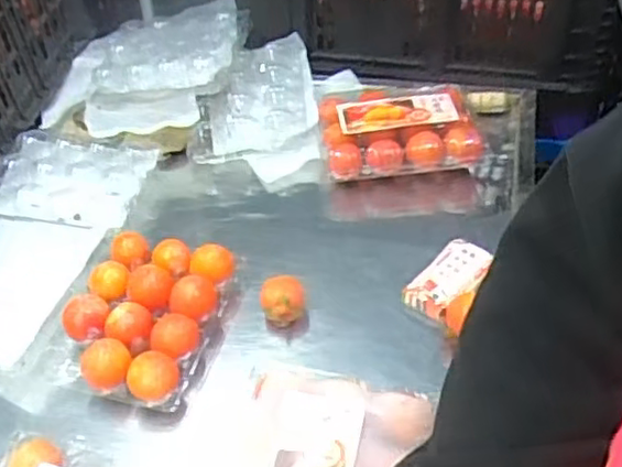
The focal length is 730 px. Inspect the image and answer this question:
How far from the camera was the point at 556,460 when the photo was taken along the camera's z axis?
345mm

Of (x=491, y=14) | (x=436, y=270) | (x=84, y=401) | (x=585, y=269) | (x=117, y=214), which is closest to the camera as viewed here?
(x=585, y=269)

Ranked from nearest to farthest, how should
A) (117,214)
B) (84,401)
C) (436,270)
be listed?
(84,401), (436,270), (117,214)

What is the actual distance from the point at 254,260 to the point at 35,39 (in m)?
0.466

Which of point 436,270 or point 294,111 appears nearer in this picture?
point 436,270

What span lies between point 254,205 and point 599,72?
479mm

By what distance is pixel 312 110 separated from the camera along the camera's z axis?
89.1 cm

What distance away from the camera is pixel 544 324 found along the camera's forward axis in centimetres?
36.3

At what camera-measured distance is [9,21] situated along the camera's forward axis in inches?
35.39

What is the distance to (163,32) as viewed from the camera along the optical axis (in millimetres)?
924

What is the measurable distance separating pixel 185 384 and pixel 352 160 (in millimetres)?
334

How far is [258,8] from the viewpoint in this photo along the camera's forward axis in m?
0.985

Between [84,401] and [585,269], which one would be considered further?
[84,401]

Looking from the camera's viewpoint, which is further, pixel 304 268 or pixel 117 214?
pixel 117 214

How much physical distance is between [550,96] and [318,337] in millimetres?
504

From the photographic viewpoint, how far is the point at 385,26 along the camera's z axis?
3.225ft

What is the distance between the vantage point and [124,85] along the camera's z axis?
0.903 meters

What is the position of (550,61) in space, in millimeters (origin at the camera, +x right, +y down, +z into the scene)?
(309, -222, 957)

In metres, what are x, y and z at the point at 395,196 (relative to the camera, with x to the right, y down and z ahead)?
(0.100, -0.043, 0.864)

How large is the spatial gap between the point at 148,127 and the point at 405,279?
0.385 meters

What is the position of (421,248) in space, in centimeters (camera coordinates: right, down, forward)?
(11.7, 1.6, 78.5)

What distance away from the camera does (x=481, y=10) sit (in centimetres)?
94.8

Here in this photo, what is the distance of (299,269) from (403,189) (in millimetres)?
178
